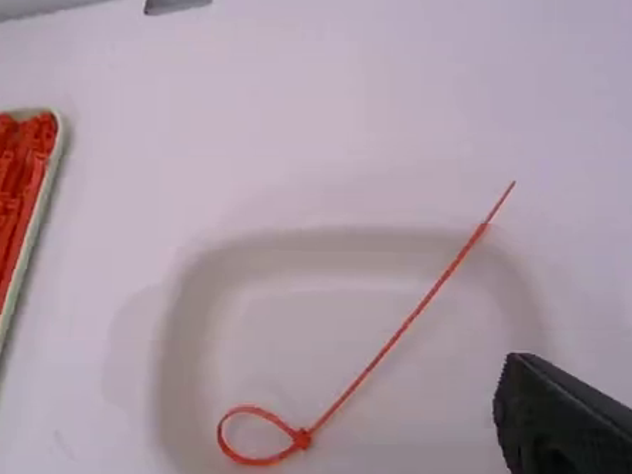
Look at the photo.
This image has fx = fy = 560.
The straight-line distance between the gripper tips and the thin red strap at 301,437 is 205mm.
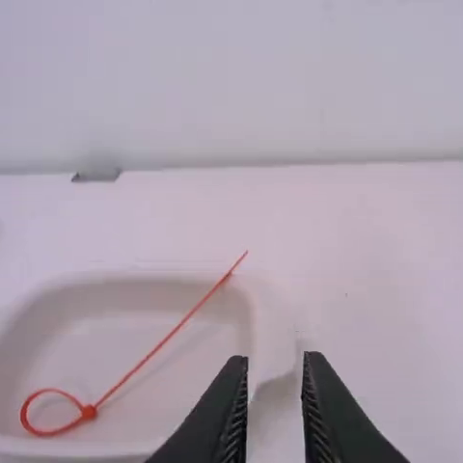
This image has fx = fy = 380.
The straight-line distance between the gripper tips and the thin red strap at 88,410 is 224mm.
